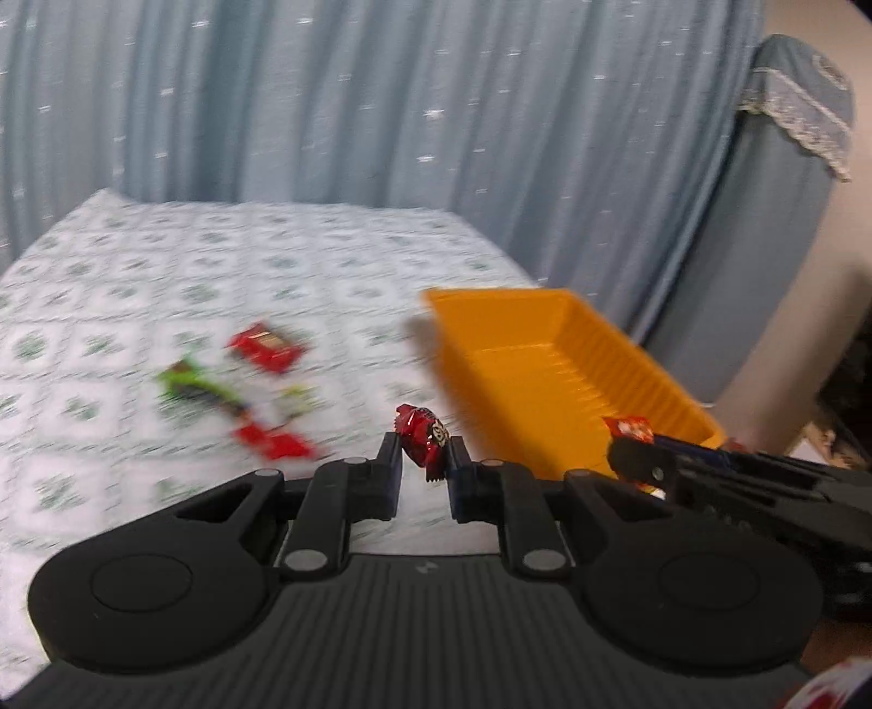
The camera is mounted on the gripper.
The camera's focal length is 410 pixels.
is the red packet left or right of the dark red candy in this picture?
left
To end up at the dark red candy, should the green wrapper be nudged left or right?
right
The dark red candy doesn't move, so does the green wrapper have to travel farther from the camera or closer to the camera to get to it?
closer
Camera-relative depth: does the red packet move closer or farther to get to the dark red candy?
closer
Does the red packet measure more than 24 millimetres in width? Answer yes or no.
Yes
